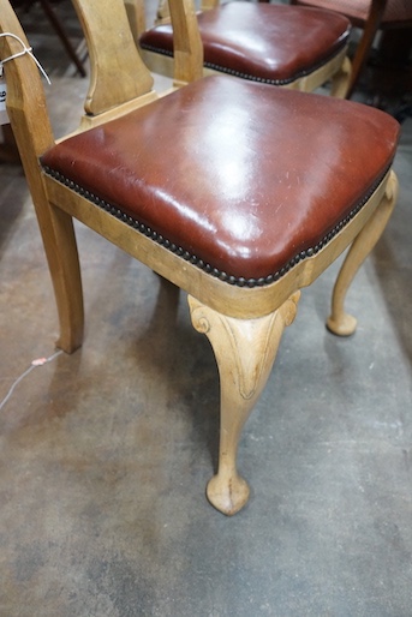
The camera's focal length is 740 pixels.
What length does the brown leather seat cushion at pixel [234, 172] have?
about 0.57 m
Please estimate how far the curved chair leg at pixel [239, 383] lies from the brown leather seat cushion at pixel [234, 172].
about 0.34 m
